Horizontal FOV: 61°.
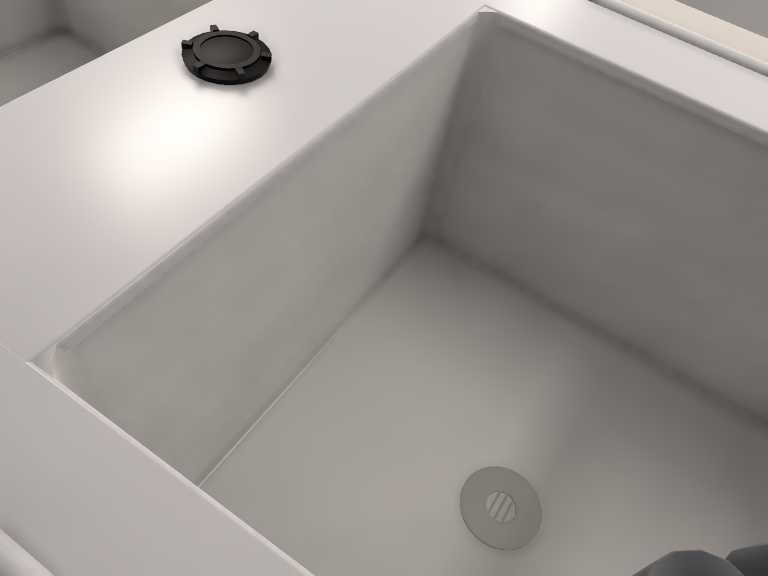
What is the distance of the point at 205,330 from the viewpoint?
370 mm

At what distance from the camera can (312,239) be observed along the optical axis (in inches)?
17.15

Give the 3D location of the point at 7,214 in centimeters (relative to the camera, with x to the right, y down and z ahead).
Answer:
(-17.5, -3.4, 30.0)

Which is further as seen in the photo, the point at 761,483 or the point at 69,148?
the point at 761,483

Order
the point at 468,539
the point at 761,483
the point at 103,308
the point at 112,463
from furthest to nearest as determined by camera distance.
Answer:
1. the point at 761,483
2. the point at 468,539
3. the point at 103,308
4. the point at 112,463

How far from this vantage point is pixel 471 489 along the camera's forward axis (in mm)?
512

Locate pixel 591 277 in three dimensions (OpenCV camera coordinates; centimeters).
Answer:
(19.1, -1.0, 59.5)

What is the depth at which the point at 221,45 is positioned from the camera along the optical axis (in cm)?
39.6

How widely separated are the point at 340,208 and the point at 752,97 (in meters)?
0.303

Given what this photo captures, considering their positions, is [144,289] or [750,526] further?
[750,526]

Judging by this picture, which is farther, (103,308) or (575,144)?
(575,144)

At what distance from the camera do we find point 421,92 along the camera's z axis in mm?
468

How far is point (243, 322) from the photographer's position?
40.9 cm

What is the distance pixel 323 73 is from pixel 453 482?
32.3cm

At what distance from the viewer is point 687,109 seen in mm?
454

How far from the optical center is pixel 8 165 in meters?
0.319

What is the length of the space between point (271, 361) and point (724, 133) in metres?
0.363

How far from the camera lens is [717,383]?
0.591 metres

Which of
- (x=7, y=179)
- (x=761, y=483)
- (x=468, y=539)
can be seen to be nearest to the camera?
(x=7, y=179)

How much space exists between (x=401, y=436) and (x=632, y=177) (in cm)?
27.8

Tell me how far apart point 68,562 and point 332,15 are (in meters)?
0.372

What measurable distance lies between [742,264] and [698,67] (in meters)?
0.154

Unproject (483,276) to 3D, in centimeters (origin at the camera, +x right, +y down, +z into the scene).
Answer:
(10.1, -1.2, 65.6)
